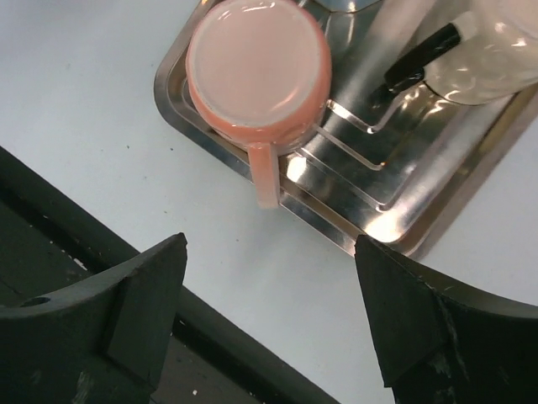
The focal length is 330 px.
Taking image rows numbered from the bottom, is the row of the handle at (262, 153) minus the row of the pink mug negative or positive?
Answer: negative
Counting pixel rows from the top of the image, which of the handle or the pink mug has the higher row index?
Answer: the handle
